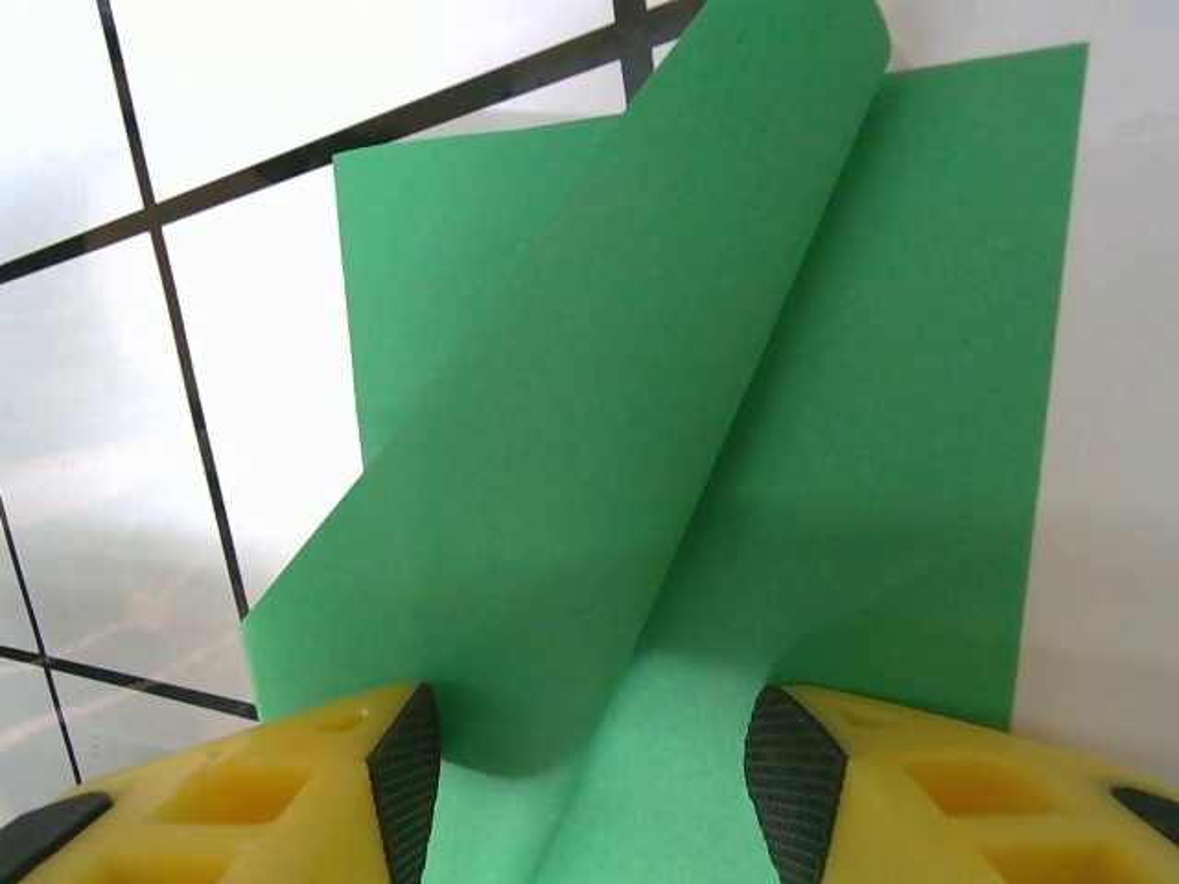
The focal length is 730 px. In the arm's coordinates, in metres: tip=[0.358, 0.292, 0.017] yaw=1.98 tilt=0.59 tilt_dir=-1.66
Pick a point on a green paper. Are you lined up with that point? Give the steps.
Green paper: pixel (853, 557)
Spot straight below the gripper: (605, 718)
Error right in the picture ≈ 0.028 m
Error up in the picture ≈ 0.024 m
Picture right, in the arm's axes = (cos(yaw), sin(yaw)) = (cos(1.98), sin(1.98)) = (-0.398, 0.917)
Picture up, in the arm's axes = (-sin(yaw), cos(yaw)) = (-0.917, -0.398)
Move = error right × picture right + error up × picture up = 0.028 × (-0.398, 0.917) + 0.024 × (-0.917, -0.398) = (-0.033, 0.016) m
Goal = tip + move = (0.358, 0.292) + (-0.033, 0.016) = (0.325, 0.308) m
Length of the move = √((-0.033)² + 0.016²) = 0.037 m
Lined up (within 0.02 m)? 0.037 ≥ 0.02, so no
